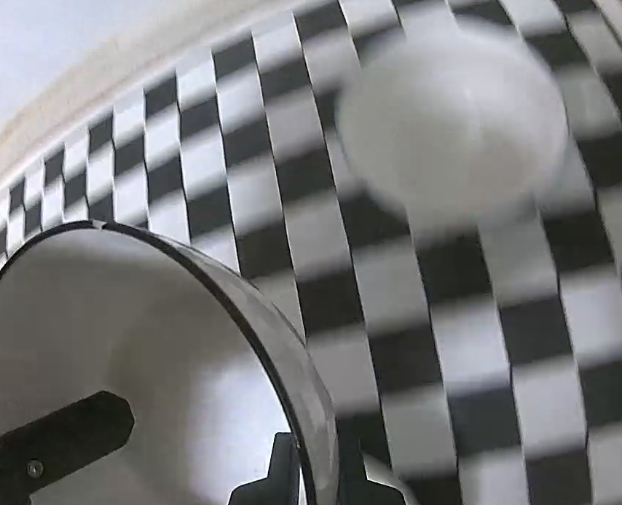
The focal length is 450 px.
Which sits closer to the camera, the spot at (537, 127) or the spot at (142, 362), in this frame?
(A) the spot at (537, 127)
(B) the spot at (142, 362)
(B)
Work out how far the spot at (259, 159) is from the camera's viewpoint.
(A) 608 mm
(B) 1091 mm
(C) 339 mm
(C)
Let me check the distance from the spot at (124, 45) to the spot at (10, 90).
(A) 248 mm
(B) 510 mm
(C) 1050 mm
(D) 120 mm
(D)
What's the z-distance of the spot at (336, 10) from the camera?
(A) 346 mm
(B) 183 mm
(A)
